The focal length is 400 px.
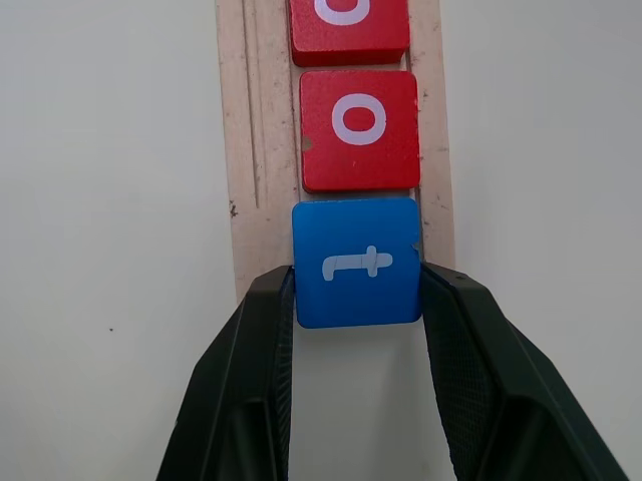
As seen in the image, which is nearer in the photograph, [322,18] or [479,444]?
[479,444]

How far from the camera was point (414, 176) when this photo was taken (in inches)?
4.23

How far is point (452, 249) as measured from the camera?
0.125 m

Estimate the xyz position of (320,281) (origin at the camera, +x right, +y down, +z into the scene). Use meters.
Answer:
(0.001, 0.010, 0.095)

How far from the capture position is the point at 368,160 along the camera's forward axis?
0.106m

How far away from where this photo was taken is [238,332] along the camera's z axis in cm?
7.0

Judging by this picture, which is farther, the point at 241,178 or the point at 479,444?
the point at 241,178

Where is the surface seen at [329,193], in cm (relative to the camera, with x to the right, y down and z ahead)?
(0.4, -1.3, 10.8)

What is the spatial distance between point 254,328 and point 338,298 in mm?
30

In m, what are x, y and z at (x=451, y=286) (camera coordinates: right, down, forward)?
(0.027, 0.009, 0.079)

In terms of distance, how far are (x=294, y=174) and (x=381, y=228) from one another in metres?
0.040

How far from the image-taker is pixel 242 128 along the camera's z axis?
0.125m

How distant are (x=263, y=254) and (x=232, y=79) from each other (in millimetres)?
56

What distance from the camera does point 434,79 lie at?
12.5 centimetres

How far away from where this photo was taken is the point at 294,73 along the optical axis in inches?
4.77

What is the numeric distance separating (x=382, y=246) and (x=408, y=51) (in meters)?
0.067

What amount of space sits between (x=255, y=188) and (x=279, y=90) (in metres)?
0.031

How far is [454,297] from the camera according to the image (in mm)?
76

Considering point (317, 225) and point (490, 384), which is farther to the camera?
point (317, 225)

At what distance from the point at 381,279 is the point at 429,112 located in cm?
6.1

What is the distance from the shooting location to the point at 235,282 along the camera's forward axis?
12.8cm
